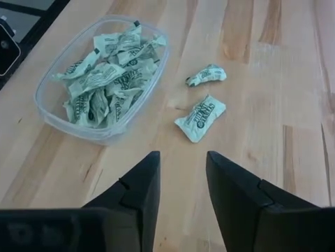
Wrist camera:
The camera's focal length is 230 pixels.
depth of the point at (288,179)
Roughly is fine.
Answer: around 22 cm
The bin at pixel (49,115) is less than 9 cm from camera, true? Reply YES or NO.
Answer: NO
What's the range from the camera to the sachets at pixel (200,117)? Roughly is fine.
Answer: around 24 cm
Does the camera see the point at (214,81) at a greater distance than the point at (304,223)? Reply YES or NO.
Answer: YES
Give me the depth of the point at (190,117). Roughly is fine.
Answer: around 24 cm
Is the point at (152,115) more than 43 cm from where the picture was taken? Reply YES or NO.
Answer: NO
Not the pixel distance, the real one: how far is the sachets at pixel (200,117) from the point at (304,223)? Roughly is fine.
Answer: around 20 cm
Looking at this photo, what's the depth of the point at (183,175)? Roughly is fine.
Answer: around 22 cm
